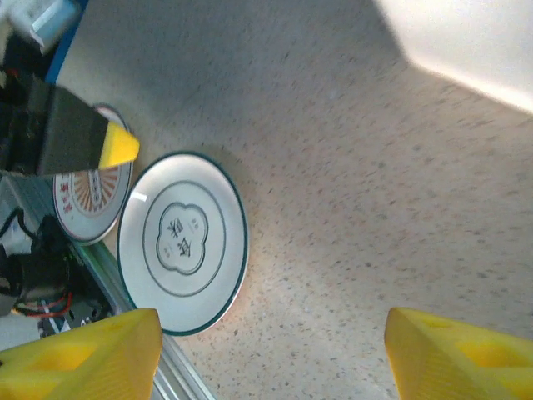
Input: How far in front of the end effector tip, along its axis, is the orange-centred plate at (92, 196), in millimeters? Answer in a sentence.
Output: The axial distance from the jaws to the orange-centred plate at (92, 196) is 317mm.
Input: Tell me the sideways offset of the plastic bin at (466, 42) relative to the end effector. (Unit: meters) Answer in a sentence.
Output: The lateral move that lines the hand up with the plastic bin at (466, 42) is 0.093m to the right.
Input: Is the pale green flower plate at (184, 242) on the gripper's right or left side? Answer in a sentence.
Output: Relative to my fingers, the pale green flower plate at (184, 242) is on my left.
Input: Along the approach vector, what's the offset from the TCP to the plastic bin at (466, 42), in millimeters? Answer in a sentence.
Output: Only counting the approach direction, the plastic bin at (466, 42) is forward of the fingertip plane by 104mm.
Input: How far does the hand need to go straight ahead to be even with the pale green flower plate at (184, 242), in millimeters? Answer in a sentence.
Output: In the gripper's forward direction, the gap from the tips to the pale green flower plate at (184, 242) measures 210mm.
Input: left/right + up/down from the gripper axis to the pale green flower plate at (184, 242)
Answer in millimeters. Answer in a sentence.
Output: The alignment correction needed for the pale green flower plate at (184, 242) in the gripper's frame is 87mm to the left and 109mm down.
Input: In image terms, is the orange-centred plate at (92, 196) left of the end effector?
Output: Yes.
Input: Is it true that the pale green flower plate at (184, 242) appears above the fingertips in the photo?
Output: Yes.
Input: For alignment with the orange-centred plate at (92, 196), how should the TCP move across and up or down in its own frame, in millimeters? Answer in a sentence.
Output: The sideways and vertical offset from the gripper's axis to the orange-centred plate at (92, 196) is 233mm to the left and 108mm down.
